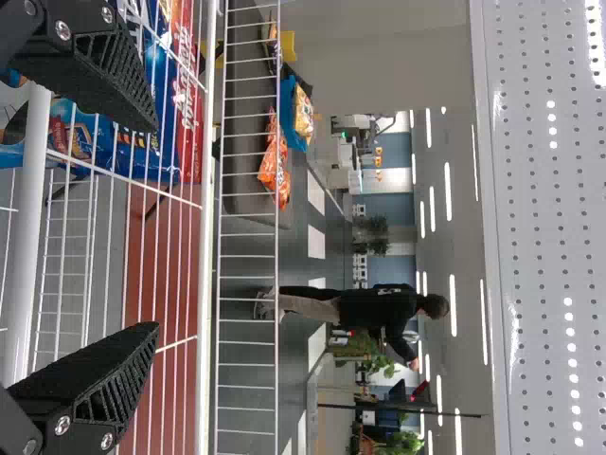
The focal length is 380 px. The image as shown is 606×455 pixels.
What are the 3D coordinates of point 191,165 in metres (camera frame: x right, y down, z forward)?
(-0.150, -0.078, 0.485)

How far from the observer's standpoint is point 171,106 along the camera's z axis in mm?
454

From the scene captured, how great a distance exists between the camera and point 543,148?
41.3 centimetres

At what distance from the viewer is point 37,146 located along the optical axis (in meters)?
0.25

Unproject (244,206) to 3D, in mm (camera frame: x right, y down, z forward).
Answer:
(-190, -58, 1138)

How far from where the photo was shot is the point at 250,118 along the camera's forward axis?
1.19 meters

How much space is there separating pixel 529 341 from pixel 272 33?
4.294 ft

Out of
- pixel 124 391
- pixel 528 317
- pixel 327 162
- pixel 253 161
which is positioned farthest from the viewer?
pixel 327 162

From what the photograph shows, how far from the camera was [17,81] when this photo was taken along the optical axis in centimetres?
39.0

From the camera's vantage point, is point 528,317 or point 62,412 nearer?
point 62,412

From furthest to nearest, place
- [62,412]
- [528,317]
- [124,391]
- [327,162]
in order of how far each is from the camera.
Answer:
[327,162], [528,317], [124,391], [62,412]

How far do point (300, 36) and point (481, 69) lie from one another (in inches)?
55.31

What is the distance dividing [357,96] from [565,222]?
1.76 meters

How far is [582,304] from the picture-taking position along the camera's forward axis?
38.5cm

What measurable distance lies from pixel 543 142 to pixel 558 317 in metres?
0.19

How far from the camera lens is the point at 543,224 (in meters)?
0.40

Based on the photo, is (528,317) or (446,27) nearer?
(528,317)

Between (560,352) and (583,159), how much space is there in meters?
0.21

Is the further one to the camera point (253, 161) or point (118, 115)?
point (253, 161)

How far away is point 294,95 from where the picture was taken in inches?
57.41

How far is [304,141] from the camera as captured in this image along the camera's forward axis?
63.52 inches

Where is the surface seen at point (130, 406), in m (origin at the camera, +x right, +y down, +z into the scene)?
(-0.056, 0.058, 0.118)

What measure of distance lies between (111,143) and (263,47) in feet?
3.57
